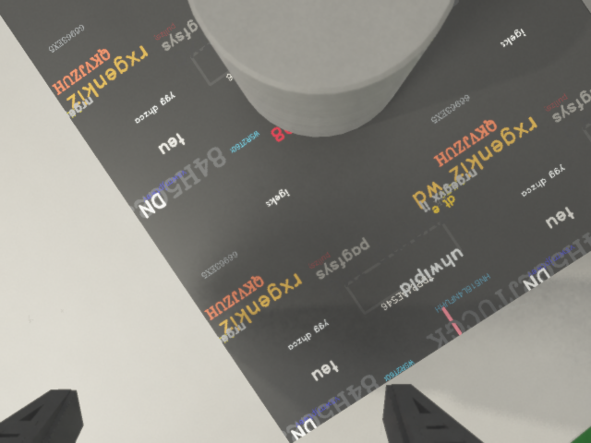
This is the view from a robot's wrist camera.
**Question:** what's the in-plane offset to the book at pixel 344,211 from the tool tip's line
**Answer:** right by 30 millimetres, then up by 29 millimetres

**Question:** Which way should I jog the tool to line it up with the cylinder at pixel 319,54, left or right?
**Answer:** right

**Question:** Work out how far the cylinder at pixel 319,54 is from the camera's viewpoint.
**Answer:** 86 millimetres

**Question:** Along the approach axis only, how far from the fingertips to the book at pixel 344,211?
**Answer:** 46 millimetres

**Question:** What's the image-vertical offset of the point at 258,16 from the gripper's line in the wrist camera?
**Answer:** up by 81 millimetres

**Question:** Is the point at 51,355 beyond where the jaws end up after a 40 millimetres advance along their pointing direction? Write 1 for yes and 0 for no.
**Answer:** 1

